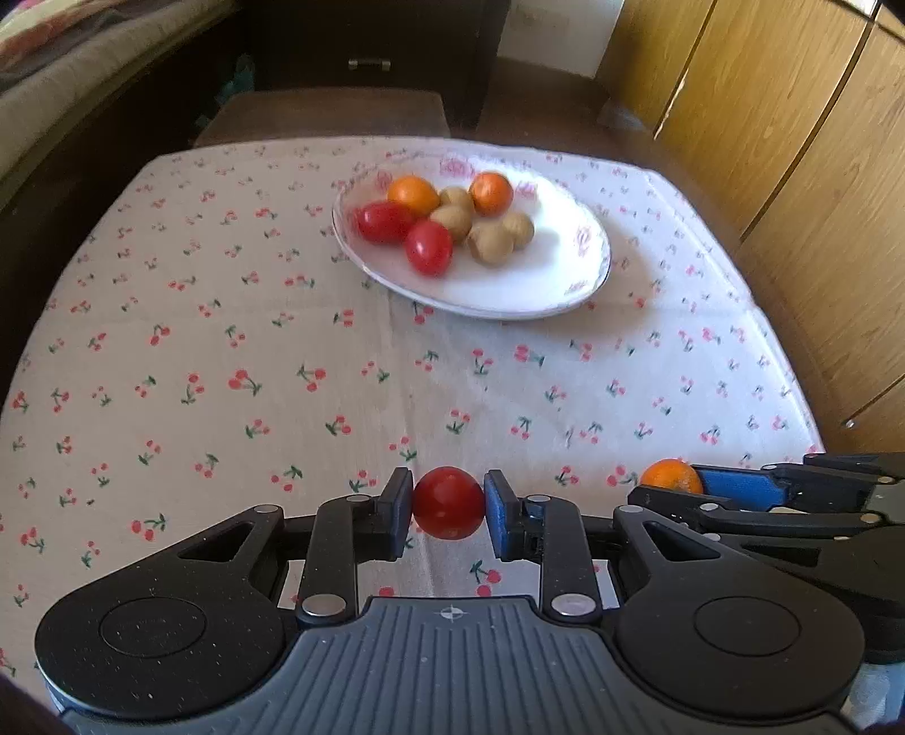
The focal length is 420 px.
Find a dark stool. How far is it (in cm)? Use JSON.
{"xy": [328, 116], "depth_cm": 38.4}
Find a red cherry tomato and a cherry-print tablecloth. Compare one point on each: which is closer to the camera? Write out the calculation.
Red cherry tomato: at (448, 502), depth: about 13.4 cm
Cherry-print tablecloth: at (283, 362), depth: about 21.4 cm
Depths: 13.4 < 21.4
Closer: red cherry tomato
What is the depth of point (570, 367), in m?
0.25
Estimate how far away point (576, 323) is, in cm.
26.6
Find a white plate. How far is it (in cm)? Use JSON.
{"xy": [543, 283], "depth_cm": 27.0}
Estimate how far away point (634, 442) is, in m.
0.23
